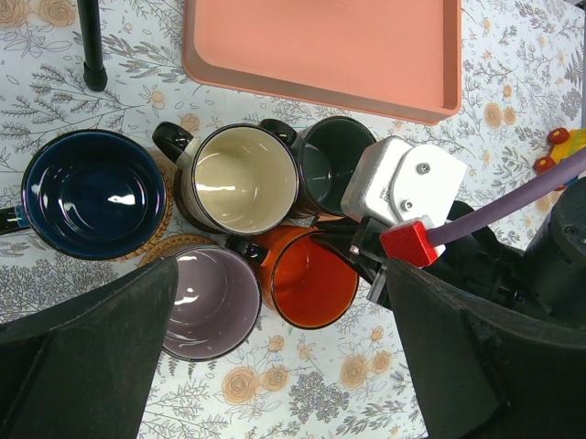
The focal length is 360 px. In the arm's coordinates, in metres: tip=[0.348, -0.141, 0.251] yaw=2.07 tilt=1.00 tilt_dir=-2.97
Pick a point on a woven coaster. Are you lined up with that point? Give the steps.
Woven coaster: pixel (174, 242)
Spot straight below the gripper: (203, 253)
Offset right in the image: about -0.007 m
Offset up in the image: about 0.007 m
Image right, in the arm's axes = (cos(yaw), sin(yaw)) = (cos(2.07), sin(2.07)) = (-0.479, 0.878)
Image up, in the arm's axes = (-sin(yaw), cos(yaw)) = (-0.878, -0.479)
Move = offset right * image right + offset up * image up = -0.007 * (-0.479, 0.878) + 0.007 * (-0.878, -0.479) = (-0.003, -0.009) m
New position = tip + move = (0.348, -0.141) + (-0.003, -0.009) = (0.345, -0.150) m
Distance to move = sqrt((-0.003)^2 + (-0.009)^2) = 0.009 m
Lined up (within 0.02 m)? 0.009 < 0.02, so yes
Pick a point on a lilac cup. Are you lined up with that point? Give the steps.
Lilac cup: pixel (218, 301)
Spot straight below the gripper: (203, 253)
Offset right in the image: about 0.035 m
Offset up in the image: about -0.051 m
Image right, in the arm's axes = (cos(yaw), sin(yaw)) = (cos(2.07), sin(2.07)) = (-0.479, 0.878)
Image up, in the arm's axes = (-sin(yaw), cos(yaw)) = (-0.878, -0.479)
Move = offset right * image right + offset up * image up = 0.035 * (-0.479, 0.878) + (-0.051) * (-0.878, -0.479) = (0.028, 0.055) m
New position = tip + move = (0.348, -0.141) + (0.028, 0.055) = (0.376, -0.086) m
Distance to move = sqrt(0.028^2 + 0.055^2) = 0.062 m
Lined up (within 0.02 m)? 0.062 >= 0.02, so no
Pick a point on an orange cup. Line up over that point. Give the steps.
Orange cup: pixel (308, 285)
Spot straight below the gripper: (203, 253)
Offset right in the image: about 0.120 m
Offset up in the image: about -0.036 m
Image right, in the arm's axes = (cos(yaw), sin(yaw)) = (cos(2.07), sin(2.07)) = (-0.479, 0.878)
Image up, in the arm's axes = (-sin(yaw), cos(yaw)) = (-0.878, -0.479)
Move = offset right * image right + offset up * image up = 0.120 * (-0.479, 0.878) + (-0.036) * (-0.878, -0.479) = (-0.026, 0.123) m
New position = tip + move = (0.348, -0.141) + (-0.026, 0.123) = (0.322, -0.018) m
Distance to move = sqrt((-0.026)^2 + 0.123^2) = 0.126 m
Lined up before the move (within 0.02 m)? 0.126 >= 0.02, so no
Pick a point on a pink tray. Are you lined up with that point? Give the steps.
Pink tray: pixel (379, 57)
Spot straight below the gripper: (203, 253)
Offset right in the image: about 0.226 m
Offset up in the image: about 0.235 m
Image right, in the arm's axes = (cos(yaw), sin(yaw)) = (cos(2.07), sin(2.07)) = (-0.479, 0.878)
Image up, in the arm's axes = (-sin(yaw), cos(yaw)) = (-0.878, -0.479)
Move = offset right * image right + offset up * image up = 0.226 * (-0.479, 0.878) + 0.235 * (-0.878, -0.479) = (-0.315, 0.086) m
New position = tip + move = (0.348, -0.141) + (-0.315, 0.086) = (0.033, -0.055) m
Distance to move = sqrt((-0.315)^2 + 0.086^2) = 0.327 m
Lined up (within 0.02 m)? 0.327 >= 0.02, so no
